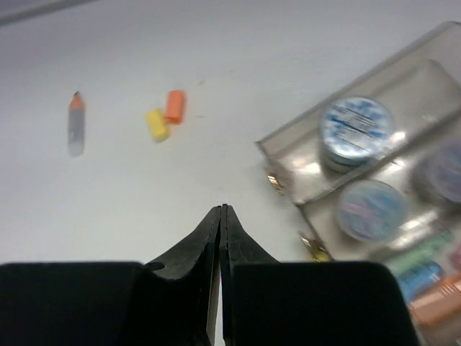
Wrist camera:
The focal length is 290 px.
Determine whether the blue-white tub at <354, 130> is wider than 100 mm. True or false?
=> False
